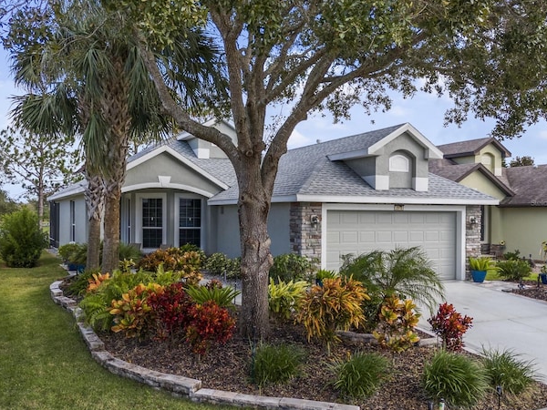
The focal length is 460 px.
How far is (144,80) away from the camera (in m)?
8.96

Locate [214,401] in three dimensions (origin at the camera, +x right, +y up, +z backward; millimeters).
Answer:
(-633, -2115, -5005)

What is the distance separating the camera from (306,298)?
6.50m

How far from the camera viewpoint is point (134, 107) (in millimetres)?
10745

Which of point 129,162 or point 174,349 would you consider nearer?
point 174,349

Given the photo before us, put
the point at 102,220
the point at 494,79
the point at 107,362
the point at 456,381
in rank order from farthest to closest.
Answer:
the point at 102,220 > the point at 494,79 > the point at 107,362 > the point at 456,381

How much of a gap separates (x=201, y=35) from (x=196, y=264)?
18.2 feet

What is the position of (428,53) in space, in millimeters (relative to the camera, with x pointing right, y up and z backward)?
(2646, 2600, -7926)

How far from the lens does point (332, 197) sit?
39.6 feet

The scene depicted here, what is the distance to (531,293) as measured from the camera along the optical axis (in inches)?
447

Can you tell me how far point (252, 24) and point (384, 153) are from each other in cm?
819

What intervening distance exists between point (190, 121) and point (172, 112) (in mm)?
303

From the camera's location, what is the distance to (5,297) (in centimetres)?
1067

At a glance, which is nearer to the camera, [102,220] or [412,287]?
[412,287]

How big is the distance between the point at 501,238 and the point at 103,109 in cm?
1807

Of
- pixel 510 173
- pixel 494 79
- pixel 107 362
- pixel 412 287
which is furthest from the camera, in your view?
pixel 510 173

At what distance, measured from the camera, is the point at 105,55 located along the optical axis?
361 inches

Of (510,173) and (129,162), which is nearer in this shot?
(129,162)

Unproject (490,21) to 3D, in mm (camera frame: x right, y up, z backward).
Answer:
(3422, 2891, -7280)

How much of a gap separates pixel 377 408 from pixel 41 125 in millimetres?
9823

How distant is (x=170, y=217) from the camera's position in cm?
1617

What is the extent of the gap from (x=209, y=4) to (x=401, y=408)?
5.31 m

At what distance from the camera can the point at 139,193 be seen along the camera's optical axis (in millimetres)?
16092
